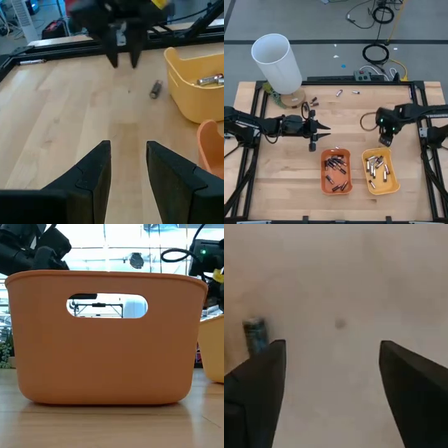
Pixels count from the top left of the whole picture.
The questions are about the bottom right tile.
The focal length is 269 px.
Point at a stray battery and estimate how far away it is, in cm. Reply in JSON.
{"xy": [255, 335], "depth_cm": 16.9}
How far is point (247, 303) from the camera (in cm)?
17.3
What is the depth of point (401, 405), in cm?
8.7
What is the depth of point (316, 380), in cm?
17.5
